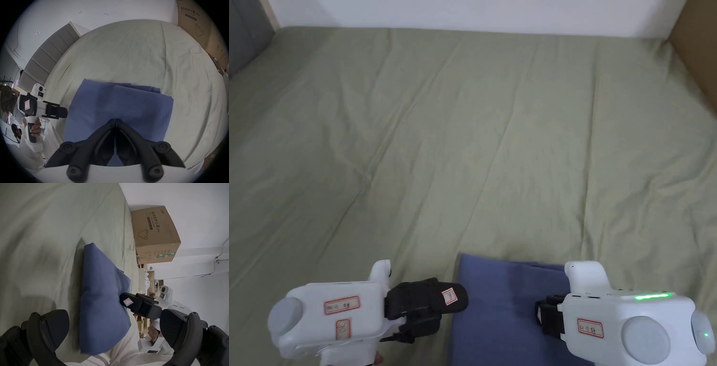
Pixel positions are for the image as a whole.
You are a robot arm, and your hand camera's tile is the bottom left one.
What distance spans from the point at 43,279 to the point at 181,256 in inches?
101.44

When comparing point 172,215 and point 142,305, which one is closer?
point 142,305

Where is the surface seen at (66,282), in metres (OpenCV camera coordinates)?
(-0.069, 0.011, 0.114)

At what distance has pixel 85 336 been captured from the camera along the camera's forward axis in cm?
10.8

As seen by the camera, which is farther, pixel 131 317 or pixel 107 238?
pixel 131 317

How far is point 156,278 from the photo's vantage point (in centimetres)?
274.3

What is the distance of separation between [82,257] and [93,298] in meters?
0.075

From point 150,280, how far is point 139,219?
1.258m

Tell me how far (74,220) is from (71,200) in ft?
0.148

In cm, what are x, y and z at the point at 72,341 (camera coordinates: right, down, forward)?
(-6.6, 10.9, 10.4)

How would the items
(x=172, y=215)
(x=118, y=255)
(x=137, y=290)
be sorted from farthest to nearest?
(x=172, y=215) > (x=137, y=290) > (x=118, y=255)

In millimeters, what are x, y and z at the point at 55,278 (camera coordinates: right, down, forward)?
(-77, 6, 97)

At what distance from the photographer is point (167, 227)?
749mm

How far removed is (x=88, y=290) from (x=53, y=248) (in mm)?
80

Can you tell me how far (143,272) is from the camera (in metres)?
0.924

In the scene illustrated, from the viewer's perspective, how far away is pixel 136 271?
779mm

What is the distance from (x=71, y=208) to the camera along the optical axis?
0.378 ft

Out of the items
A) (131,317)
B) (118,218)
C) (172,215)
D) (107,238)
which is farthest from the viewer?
(172,215)

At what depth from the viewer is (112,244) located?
28.1cm

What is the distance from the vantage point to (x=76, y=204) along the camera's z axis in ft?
0.408

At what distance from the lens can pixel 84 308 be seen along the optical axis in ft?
0.398

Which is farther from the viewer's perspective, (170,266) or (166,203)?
(170,266)

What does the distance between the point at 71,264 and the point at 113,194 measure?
1.604 ft
